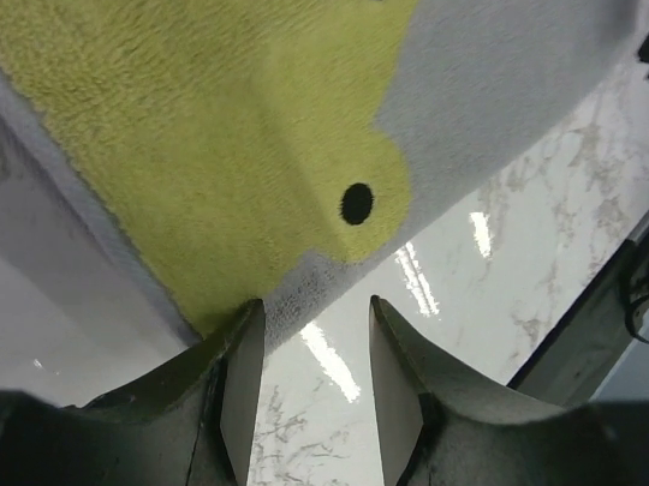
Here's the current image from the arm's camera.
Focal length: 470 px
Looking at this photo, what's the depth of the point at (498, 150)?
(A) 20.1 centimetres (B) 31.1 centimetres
(A) 20.1 centimetres

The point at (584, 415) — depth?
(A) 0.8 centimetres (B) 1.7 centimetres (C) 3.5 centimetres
(C) 3.5 centimetres

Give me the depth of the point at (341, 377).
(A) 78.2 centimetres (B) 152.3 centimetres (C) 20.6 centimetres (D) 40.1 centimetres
(C) 20.6 centimetres

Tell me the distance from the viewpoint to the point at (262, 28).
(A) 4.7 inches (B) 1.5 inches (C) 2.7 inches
(A) 4.7 inches

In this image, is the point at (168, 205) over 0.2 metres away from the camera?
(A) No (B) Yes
(A) No

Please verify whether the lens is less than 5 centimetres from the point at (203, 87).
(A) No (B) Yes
(A) No

